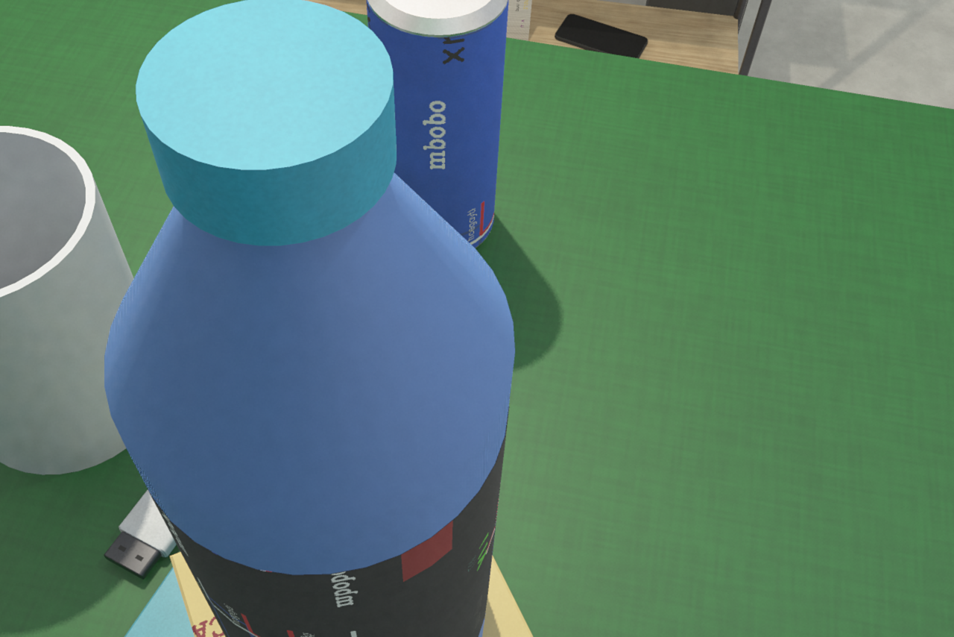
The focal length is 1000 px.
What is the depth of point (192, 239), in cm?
13.0
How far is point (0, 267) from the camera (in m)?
0.397
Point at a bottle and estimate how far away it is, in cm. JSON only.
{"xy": [308, 341], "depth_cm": 13.1}
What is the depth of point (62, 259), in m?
0.316
